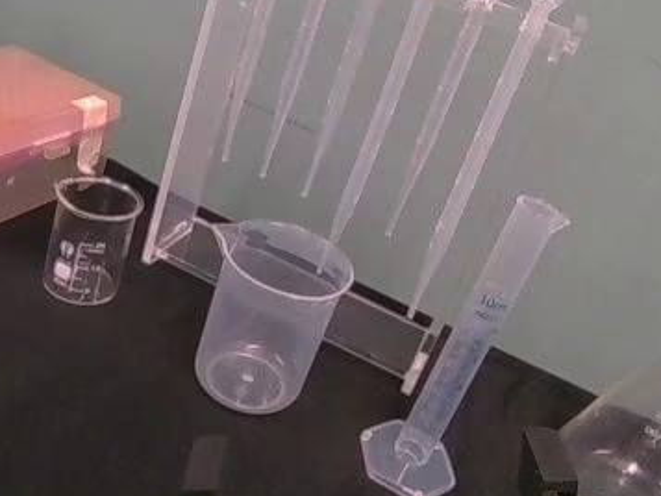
**distance from camera to pixel (482, 324)?**
11.1 in

**camera to pixel (239, 21) distance pls**
13.2 in

**How far into the scene is pixel (267, 189), counting from the camera?**
27.7 in

**Q: distance between pixel (406, 156) and pixel (436, 339)?**
11.0 in

**How far is pixel (406, 156) from me, looking through this camera?**
25.1 in

